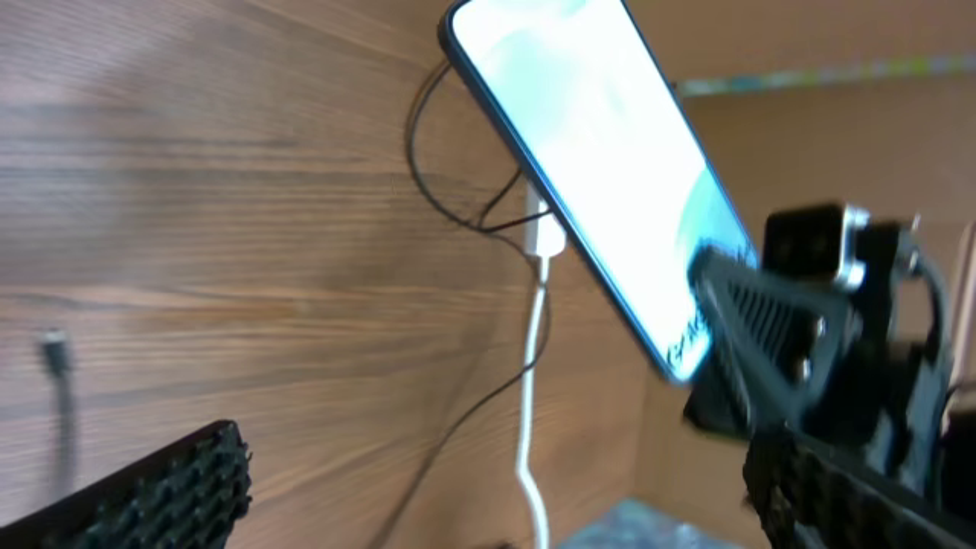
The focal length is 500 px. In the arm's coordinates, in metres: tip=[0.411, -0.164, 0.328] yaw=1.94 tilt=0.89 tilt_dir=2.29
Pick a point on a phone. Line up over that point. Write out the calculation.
Phone: pixel (551, 58)
Spot straight below the gripper: (86, 261)
Error right in the image ≈ 0.077 m
Error up in the image ≈ 0.091 m
Image right, in the arm's axes = (cos(yaw), sin(yaw)) = (cos(1.94), sin(1.94)) = (-0.361, 0.933)
Image up, in the arm's axes = (-sin(yaw), cos(yaw)) = (-0.933, -0.361)
Move = error right * image right + error up * image up = 0.077 * (-0.361, 0.933) + 0.091 * (-0.933, -0.361) = (-0.113, 0.039) m
New position = tip + move = (0.411, -0.164) + (-0.113, 0.039) = (0.298, -0.125) m
Length of the move = sqrt((-0.113)^2 + 0.039^2) = 0.120 m
Already lined up (within 0.02 m)? 0.120 >= 0.02, so no
